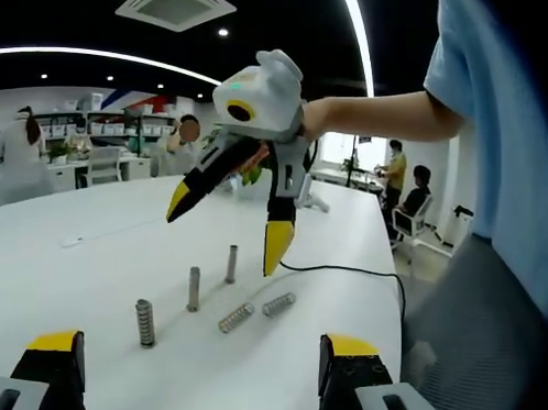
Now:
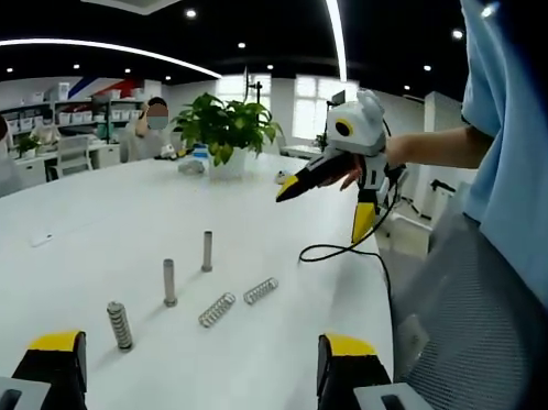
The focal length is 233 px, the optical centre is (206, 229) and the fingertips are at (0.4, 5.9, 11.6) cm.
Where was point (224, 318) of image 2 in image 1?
[242, 326]
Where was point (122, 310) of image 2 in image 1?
[149, 308]
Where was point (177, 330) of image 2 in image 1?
[198, 333]
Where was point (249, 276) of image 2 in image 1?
[269, 290]
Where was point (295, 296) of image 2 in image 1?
[310, 311]
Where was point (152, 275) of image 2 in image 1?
[178, 280]
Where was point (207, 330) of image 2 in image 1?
[225, 335]
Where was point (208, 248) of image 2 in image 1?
[233, 262]
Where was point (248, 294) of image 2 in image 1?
[266, 305]
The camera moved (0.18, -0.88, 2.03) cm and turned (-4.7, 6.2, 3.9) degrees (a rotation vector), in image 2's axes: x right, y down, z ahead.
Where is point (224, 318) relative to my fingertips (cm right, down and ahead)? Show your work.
Same point in image 1: (242, 326)
Lens distortion: too large to triangulate
Estimated depth ≈ 24.3 cm
Right of the camera ≈ 2.0 cm
Down from the camera ≈ 9.8 cm
From the fingertips = (right, down, depth) - fingertips = (2.0, 9.8, 24.3) - (0.4, 5.9, 11.6) = (1.6, 3.9, 12.7) cm
Would the fingertips close on that exact spot? no
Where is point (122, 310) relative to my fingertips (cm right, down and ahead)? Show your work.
Same point in image 1: (149, 308)
Lens distortion: too large to triangulate
Estimated depth ≈ 17.7 cm
Right of the camera ≈ -7.0 cm
Down from the camera ≈ 6.8 cm
From the fingertips = (right, down, depth) - fingertips = (-7.0, 6.8, 17.7) - (0.4, 5.9, 11.6) = (-7.4, 0.9, 6.1) cm
Would the fingertips close on that exact spot? no
